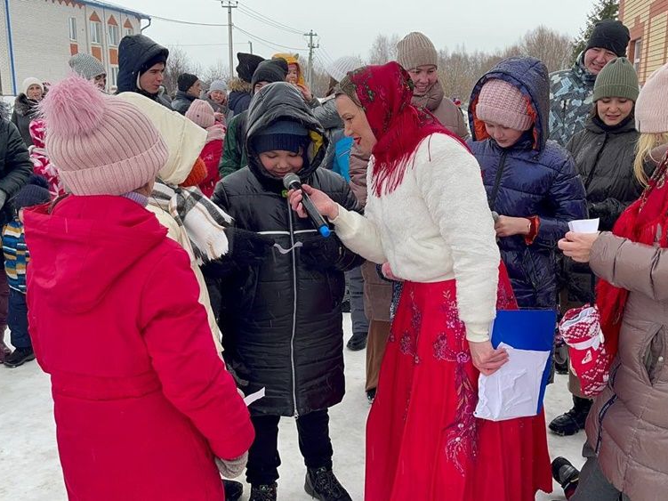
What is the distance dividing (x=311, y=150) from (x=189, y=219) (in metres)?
0.66

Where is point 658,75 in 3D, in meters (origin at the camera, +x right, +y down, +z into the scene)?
(1.21, -0.65, 2.16)

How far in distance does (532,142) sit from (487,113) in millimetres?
285

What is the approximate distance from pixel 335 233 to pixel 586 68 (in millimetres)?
2942

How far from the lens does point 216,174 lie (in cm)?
473

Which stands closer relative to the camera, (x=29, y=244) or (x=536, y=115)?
(x=29, y=244)

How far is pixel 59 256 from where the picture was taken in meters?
1.56

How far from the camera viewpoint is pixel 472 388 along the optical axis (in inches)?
85.3

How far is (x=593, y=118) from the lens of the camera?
3462 millimetres

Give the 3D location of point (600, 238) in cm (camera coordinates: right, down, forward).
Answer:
(90, -4, 198)

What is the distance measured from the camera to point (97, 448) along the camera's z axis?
1711mm

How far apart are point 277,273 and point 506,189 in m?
1.10

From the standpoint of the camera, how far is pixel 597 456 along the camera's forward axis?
221 cm

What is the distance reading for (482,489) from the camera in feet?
7.28

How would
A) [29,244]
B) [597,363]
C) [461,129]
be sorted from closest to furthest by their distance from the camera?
[29,244], [597,363], [461,129]

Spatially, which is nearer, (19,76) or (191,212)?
(191,212)

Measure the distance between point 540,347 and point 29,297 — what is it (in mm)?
1695

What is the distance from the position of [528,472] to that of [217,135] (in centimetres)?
324

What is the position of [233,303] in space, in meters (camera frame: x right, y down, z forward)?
(-0.42, 0.22, 2.52)

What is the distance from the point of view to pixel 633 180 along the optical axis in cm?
320

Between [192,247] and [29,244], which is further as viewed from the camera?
[192,247]

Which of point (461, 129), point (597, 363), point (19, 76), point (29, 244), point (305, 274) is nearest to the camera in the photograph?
point (29, 244)

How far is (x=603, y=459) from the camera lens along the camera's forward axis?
2141mm
